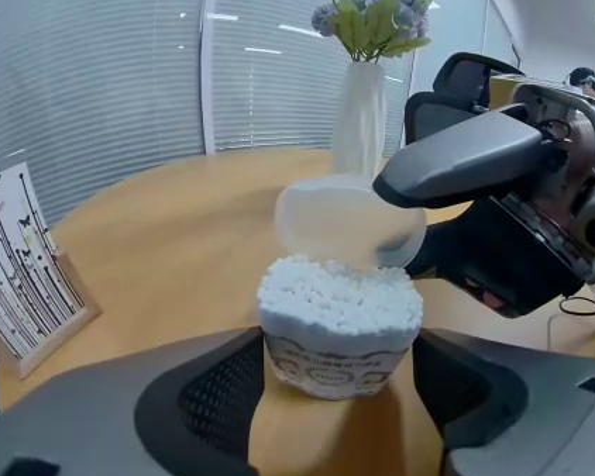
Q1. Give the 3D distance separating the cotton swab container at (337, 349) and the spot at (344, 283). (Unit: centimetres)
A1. 2.8

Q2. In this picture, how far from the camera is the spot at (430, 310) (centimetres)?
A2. 15.3

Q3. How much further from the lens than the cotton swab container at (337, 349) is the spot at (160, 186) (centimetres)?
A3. 35.8

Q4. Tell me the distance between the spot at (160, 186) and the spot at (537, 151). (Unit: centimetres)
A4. 56.6

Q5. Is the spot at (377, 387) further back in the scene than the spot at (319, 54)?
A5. No.

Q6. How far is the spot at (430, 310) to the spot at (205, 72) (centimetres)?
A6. 86.8

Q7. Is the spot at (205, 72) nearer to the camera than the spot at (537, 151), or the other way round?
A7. spot at (537, 151)

